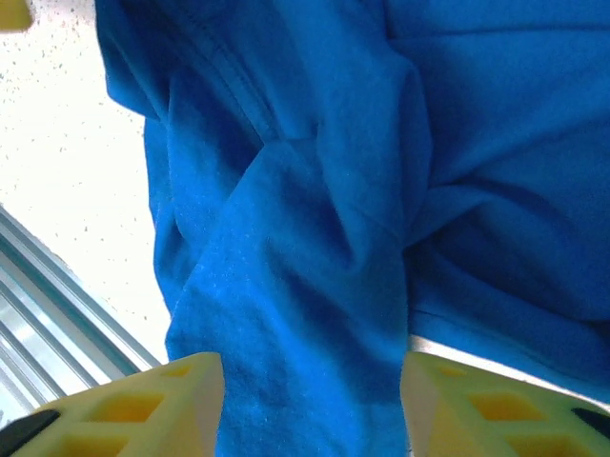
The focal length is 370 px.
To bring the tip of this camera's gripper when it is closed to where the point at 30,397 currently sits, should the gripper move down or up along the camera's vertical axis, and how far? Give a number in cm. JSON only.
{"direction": "down", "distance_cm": 8.8}

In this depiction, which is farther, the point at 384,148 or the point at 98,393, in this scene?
the point at 384,148

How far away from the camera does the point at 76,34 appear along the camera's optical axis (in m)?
0.232

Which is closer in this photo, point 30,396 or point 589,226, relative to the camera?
point 589,226

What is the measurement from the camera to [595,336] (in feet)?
0.395

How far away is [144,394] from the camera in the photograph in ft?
0.233

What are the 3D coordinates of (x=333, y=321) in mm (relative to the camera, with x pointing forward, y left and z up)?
(127, -9, -30)

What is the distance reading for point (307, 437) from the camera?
14.0 centimetres

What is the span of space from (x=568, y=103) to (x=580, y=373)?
0.088 m

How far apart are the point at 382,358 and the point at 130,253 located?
16.4 centimetres

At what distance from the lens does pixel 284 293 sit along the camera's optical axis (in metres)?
0.126

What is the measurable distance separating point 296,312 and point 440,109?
3.48 inches

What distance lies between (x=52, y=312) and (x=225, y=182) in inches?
7.87

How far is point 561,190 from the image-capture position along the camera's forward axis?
124mm

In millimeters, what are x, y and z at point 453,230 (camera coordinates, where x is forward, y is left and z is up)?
(135, -53, 1)

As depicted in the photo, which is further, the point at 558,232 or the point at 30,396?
the point at 30,396

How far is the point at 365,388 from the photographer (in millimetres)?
129

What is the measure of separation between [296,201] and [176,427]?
0.254 feet

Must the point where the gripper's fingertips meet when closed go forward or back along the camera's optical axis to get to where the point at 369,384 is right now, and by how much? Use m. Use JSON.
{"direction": "forward", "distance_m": 0.036}

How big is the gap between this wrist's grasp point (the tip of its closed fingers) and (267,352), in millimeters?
52

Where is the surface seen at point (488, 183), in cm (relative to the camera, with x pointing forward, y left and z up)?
(13.0, -6.4, 1.7)

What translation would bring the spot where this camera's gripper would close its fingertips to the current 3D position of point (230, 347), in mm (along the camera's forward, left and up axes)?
(52, 31, -11)

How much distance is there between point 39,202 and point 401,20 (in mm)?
258

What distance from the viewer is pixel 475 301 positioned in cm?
12.9

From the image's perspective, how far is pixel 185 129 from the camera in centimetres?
15.2

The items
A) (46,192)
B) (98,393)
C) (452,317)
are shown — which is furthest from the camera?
(46,192)

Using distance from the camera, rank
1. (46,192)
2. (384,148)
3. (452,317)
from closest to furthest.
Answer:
(384,148) < (452,317) < (46,192)
